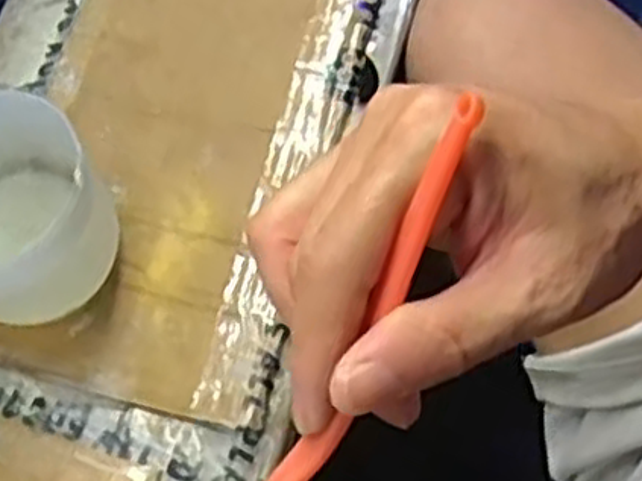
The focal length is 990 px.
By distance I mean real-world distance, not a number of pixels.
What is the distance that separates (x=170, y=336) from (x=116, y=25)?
0.191 m

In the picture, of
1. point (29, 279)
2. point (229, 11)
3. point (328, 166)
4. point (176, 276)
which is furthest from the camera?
point (229, 11)

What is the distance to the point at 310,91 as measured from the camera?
0.549 m

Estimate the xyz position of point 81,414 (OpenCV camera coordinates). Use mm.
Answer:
(-121, 88, 493)

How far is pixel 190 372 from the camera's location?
494 mm

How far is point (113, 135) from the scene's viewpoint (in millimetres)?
544

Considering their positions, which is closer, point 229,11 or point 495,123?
point 495,123

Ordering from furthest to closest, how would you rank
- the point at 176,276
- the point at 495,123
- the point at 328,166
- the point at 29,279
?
the point at 176,276 → the point at 29,279 → the point at 328,166 → the point at 495,123

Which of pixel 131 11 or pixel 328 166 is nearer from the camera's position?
pixel 328 166

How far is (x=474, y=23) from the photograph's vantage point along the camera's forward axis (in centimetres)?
53.7

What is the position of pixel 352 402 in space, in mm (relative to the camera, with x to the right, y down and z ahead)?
(8, 41, 252)

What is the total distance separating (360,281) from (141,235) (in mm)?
291

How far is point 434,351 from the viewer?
25.1 centimetres

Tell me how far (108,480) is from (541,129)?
30.3 centimetres

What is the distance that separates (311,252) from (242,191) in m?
0.277

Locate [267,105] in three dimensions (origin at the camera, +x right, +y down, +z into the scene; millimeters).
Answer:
(-30, -74, 547)

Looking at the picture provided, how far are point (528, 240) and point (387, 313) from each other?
0.135 feet

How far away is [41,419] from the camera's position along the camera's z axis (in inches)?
19.39

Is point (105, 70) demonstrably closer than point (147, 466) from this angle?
No

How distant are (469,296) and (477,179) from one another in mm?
30

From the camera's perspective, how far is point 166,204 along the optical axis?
20.93 inches

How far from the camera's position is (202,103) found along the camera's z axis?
551 mm

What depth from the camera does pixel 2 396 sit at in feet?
1.635
